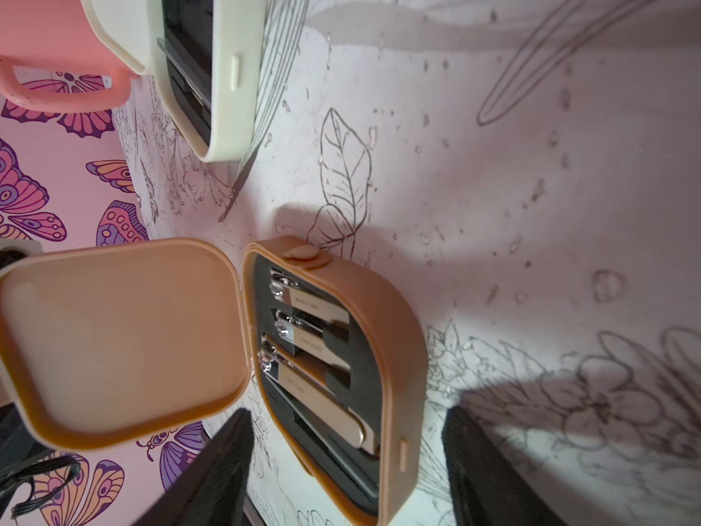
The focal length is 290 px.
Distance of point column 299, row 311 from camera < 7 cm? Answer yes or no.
no

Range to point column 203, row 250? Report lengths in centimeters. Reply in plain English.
Measured from the camera, point column 203, row 250 is 16.8 cm away.

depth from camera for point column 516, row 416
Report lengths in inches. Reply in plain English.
Measured from the camera, point column 516, row 416 is 3.2 in away.

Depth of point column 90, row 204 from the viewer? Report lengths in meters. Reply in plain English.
Relative to the camera, point column 90, row 204 sits at a depth of 0.537 m.

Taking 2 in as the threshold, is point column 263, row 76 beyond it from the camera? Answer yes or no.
yes

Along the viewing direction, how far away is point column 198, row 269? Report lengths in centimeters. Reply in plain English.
Measured from the camera, point column 198, row 269 is 16.9 cm away.

